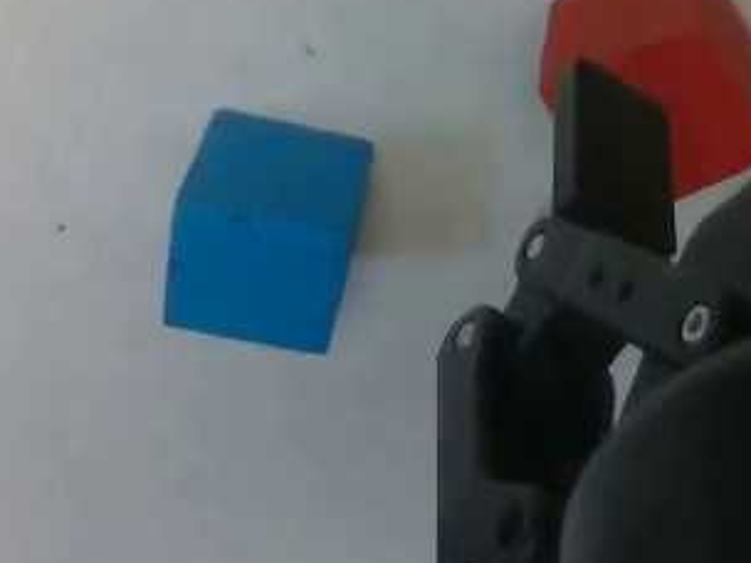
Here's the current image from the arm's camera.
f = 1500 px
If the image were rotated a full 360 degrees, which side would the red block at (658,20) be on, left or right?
Right.
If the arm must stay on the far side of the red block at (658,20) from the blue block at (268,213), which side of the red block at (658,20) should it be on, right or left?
Right.
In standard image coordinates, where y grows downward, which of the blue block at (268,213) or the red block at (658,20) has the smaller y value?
The red block.
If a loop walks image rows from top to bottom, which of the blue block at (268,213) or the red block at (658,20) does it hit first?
The red block.
